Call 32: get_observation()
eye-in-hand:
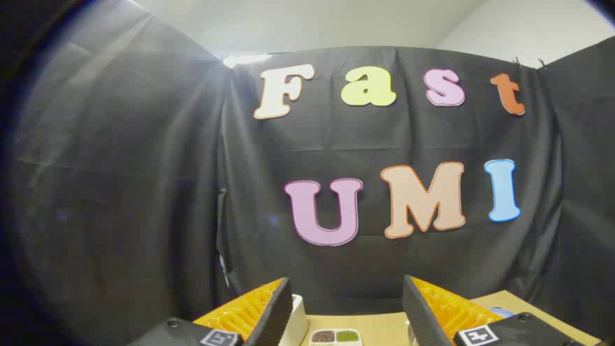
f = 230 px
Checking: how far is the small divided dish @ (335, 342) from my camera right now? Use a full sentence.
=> In camera coordinates, the small divided dish @ (335, 342) has a depth of 0.471 meters.
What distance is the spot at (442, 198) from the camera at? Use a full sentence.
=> The photo places the spot at (442, 198) at a depth of 0.739 meters.
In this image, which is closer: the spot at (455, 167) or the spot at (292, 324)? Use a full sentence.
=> Of the spot at (292, 324) and the spot at (455, 167), the one nearer the lens is the spot at (292, 324).
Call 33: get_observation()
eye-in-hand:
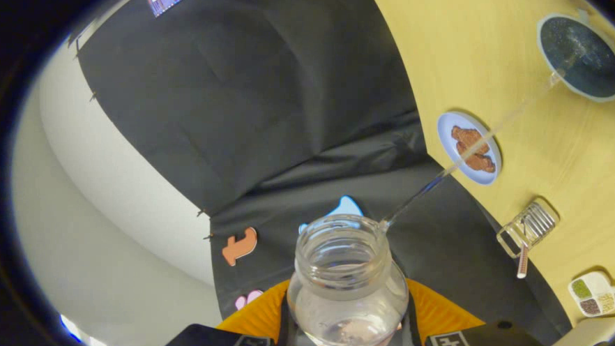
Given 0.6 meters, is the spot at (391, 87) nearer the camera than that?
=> No.
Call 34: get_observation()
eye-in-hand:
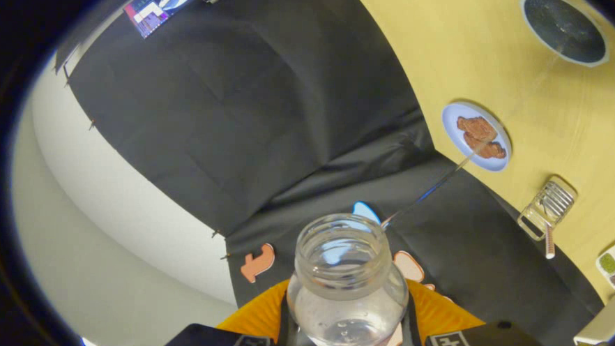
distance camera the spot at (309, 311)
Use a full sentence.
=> The distance from the camera to the spot at (309, 311) is 0.091 meters.
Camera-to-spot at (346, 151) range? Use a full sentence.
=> The distance from the camera to the spot at (346, 151) comes out to 1.145 meters.
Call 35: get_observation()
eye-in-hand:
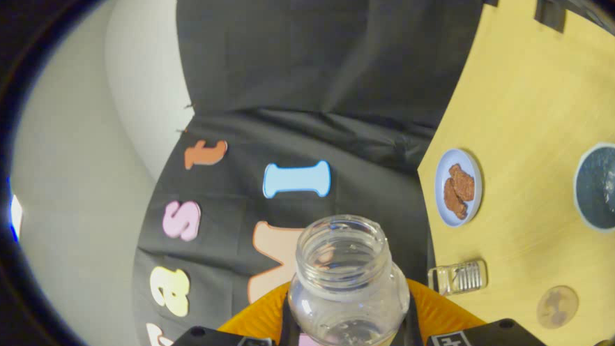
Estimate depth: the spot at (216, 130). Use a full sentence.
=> The camera sees the spot at (216, 130) at a depth of 1.272 meters.
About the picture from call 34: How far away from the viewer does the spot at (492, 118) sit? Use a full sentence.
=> Seen from the camera, the spot at (492, 118) lies at a depth of 0.298 meters.
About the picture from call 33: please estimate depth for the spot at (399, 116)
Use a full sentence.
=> From the lens, the spot at (399, 116) is about 1.026 meters away.
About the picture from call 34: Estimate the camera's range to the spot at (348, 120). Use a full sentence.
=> From where the picture was taken, the spot at (348, 120) is about 1.040 meters away.
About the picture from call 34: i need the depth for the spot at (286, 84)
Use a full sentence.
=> From where the picture was taken, the spot at (286, 84) is about 0.880 meters away.
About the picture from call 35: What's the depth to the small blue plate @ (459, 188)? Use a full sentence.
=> The photo places the small blue plate @ (459, 188) at a depth of 0.427 meters.
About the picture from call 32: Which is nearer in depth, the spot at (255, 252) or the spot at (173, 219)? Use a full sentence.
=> Between the spot at (255, 252) and the spot at (173, 219), the one closer to the camera is the spot at (173, 219).
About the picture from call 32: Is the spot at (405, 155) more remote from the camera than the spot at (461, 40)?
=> No.
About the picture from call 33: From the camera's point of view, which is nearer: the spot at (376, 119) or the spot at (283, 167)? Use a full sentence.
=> Weighing the spot at (376, 119) against the spot at (283, 167) for camera distance, the nearer is the spot at (376, 119).
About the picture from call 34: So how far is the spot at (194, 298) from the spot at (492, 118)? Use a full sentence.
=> The straight-line distance between the spot at (194, 298) and the spot at (492, 118) is 3.190 meters.
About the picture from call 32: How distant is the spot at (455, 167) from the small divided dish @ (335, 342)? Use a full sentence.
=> A string stretched from the small divided dish @ (335, 342) to the spot at (455, 167) would measure 0.823 meters.
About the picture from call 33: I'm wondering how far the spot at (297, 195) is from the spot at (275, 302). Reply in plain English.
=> Straight-line distance, the spot at (275, 302) to the spot at (297, 195): 0.984 meters.
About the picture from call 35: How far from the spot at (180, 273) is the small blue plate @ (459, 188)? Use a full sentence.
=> The vector from the small blue plate @ (459, 188) to the spot at (180, 273) has a length of 0.996 meters.
